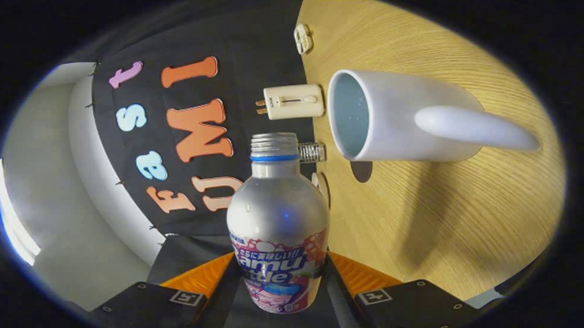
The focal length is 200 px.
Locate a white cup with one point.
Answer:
[396, 124]

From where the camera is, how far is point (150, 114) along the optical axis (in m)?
0.779

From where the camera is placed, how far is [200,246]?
126.4cm

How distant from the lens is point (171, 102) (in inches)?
30.35

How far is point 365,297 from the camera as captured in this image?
0.065m

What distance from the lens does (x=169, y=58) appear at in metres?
0.644

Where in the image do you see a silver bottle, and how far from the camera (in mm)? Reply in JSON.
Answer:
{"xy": [277, 216], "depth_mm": 96}

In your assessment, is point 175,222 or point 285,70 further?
point 175,222

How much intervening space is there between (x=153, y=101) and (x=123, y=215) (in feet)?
4.296

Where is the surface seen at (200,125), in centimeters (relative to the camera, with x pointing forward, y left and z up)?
(86.8, 43.9, 22.9)

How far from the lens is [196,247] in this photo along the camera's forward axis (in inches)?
49.18

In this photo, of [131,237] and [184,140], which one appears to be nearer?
[184,140]

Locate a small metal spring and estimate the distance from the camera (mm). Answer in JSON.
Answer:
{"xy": [311, 151], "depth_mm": 670}

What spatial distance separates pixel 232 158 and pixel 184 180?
1.145 ft

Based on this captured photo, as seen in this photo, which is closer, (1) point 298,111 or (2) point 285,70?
(1) point 298,111

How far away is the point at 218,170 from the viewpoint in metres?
1.027

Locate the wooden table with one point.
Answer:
(455, 235)

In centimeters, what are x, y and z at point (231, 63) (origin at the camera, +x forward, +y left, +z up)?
(72.6, 24.5, 52.0)

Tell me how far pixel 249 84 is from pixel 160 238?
66.64 inches

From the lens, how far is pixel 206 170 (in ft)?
3.347

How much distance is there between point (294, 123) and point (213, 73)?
0.462 metres
